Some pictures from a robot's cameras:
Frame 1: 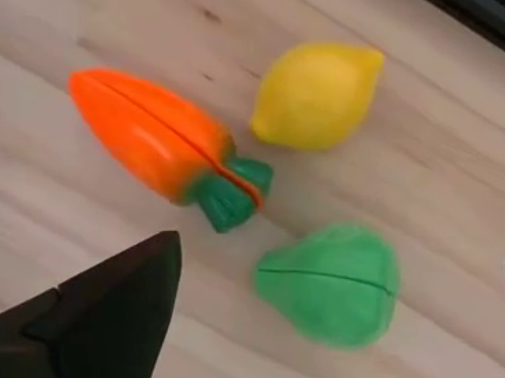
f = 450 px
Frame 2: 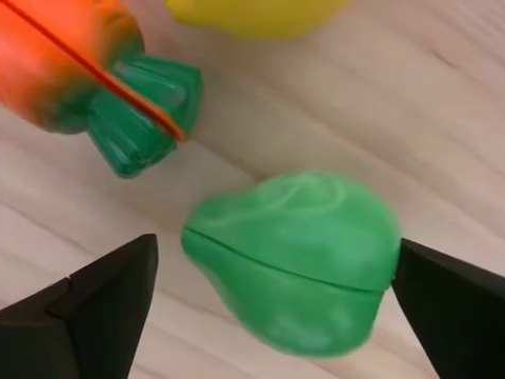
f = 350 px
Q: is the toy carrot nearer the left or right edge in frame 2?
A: left
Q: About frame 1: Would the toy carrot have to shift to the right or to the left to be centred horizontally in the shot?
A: right
